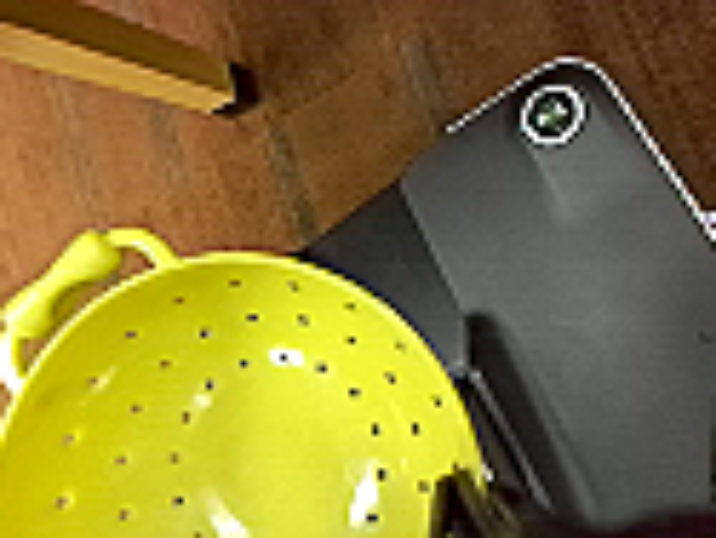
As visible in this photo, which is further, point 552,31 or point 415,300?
point 552,31

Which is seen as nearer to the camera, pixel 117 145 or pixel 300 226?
pixel 300 226

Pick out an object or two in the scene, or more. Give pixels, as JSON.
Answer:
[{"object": "yellow colander", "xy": [220, 409]}]

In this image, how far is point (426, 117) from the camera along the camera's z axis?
826 millimetres

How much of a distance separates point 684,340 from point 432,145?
0.299 meters

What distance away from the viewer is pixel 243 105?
1.030 m

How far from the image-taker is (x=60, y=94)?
4.480 feet

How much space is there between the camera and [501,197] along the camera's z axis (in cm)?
49.3

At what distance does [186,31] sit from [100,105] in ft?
1.091

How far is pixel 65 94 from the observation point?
4.441 feet

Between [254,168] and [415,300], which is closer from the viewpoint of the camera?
[415,300]

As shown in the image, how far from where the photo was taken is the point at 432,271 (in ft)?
1.868

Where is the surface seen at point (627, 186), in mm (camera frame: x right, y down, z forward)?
(229, -71, 426)

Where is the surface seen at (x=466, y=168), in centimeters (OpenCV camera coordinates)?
(11.0, -10.1, 51.6)

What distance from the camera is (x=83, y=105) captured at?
1319 millimetres

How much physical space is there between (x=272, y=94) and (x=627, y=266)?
76.1 centimetres

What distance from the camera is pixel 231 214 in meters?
1.072

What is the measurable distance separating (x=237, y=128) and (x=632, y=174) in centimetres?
80.4
